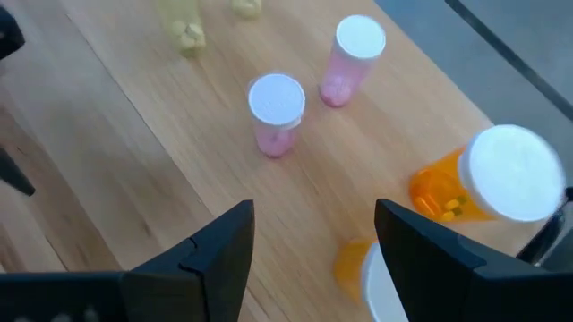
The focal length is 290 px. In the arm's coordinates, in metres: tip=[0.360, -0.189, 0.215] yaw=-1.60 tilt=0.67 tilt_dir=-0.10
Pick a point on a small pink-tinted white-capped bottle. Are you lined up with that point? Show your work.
Small pink-tinted white-capped bottle: at (359, 45)
Going straight down, the gripper lands at: (301, 228)
Error right in the picture ≈ 0.025 m
Error up in the picture ≈ 0.084 m
Picture right, in the arm's axes = (cos(yaw), sin(yaw)) = (cos(-1.60), sin(-1.60)) = (-0.029, -1.000)
Picture up, in the arm's axes = (-sin(yaw), cos(yaw)) = (1.000, -0.029)
Move = error right × picture right + error up × picture up = 0.025 × (-0.029, -1.000) + 0.084 × (1.000, -0.029) = (0.083, -0.027) m
Target = tip + move = (0.360, -0.189) + (0.083, -0.027) = (0.443, -0.216) m
Distance to move = √(0.083² + (-0.027)²) = 0.087 m
Lined up (within 0.02 m)? 0.087 ≥ 0.02, so no
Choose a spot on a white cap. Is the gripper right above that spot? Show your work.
White cap: at (510, 168)
Going straight down, the gripper lands at: (301, 228)
Error right in the picture ≈ 0.088 m
Error up in the picture ≈ 0.021 m
Picture right, in the arm's axes = (cos(yaw), sin(yaw)) = (cos(-1.60), sin(-1.60)) = (-0.029, -1.000)
Picture up, in the arm's axes = (-sin(yaw), cos(yaw)) = (1.000, -0.029)
Move = error right × picture right + error up × picture up = 0.088 × (-0.029, -1.000) + 0.021 × (1.000, -0.029) = (0.018, -0.089) m
Target = tip + move = (0.360, -0.189) + (0.018, -0.089) = (0.378, -0.278) m
Distance to move = √(0.018² + (-0.089)²) = 0.091 m
Lined up (within 0.02 m)? 0.091 ≥ 0.02, so no
